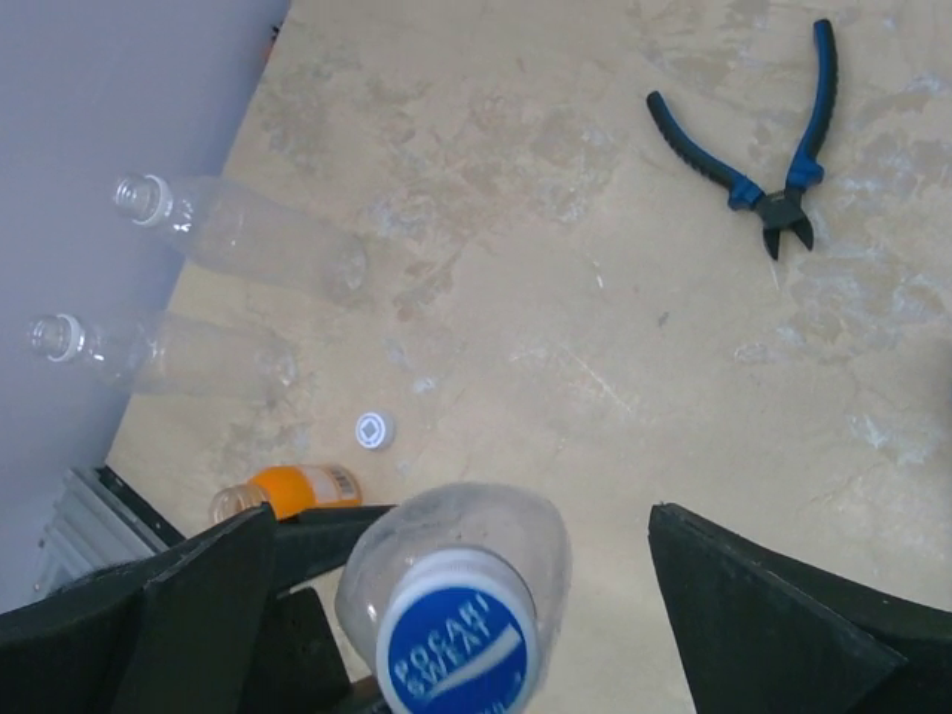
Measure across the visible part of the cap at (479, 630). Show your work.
True size ≈ 2.7 cm
Edge pixels: (380, 630), (534, 630)
Size in the image = 534 - 380 = 154 px
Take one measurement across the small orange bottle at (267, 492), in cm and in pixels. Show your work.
True size ≈ 11.3 cm
Edge pixels: (216, 495), (359, 488)
Size in the image = sqrt((359 - 216)^2 + (495 - 488)^2) = 143 px
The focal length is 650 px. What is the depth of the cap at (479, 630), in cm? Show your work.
Depth = focal length * true size / size in the image = 650 * 2.7 / 154 = 11.4 cm
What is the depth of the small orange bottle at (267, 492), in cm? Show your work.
Depth = focal length * true size / size in the image = 650 * 11.3 / 143 = 51.4 cm
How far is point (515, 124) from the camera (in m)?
0.51
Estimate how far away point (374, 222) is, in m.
0.56
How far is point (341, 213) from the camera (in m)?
0.58
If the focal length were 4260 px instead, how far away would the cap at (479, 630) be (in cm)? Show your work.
Depth = focal length * true size / size in the image = 4260 * 2.7 / 154 = 74.7 cm
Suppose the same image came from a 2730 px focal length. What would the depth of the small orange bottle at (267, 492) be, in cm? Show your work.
Depth = focal length * true size / size in the image = 2730 * 11.3 / 143 = 215.7 cm
